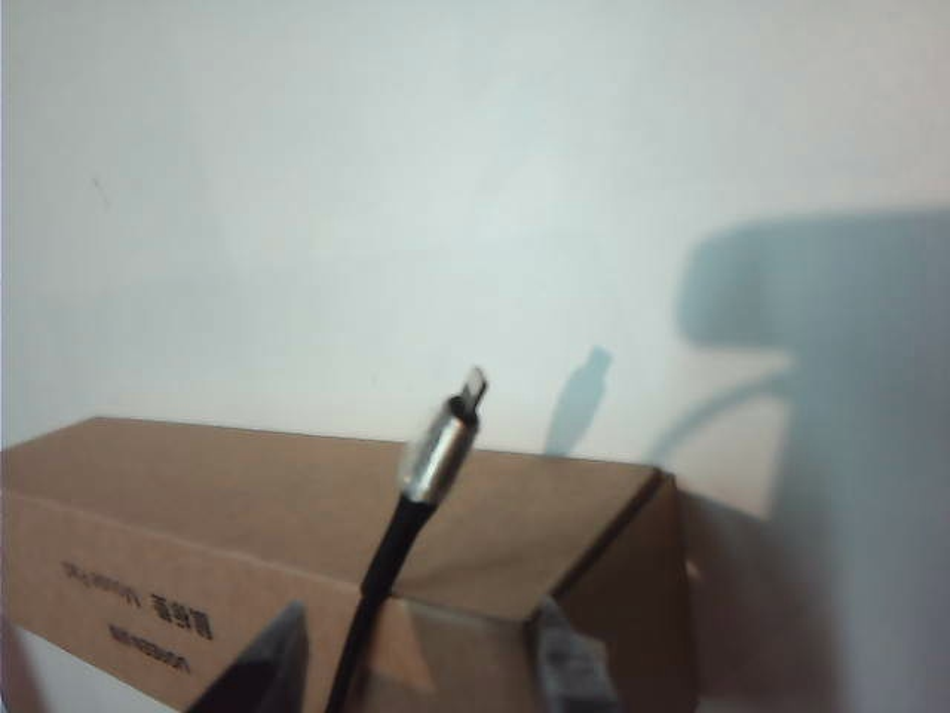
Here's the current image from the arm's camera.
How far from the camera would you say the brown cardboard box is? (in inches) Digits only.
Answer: 7.4
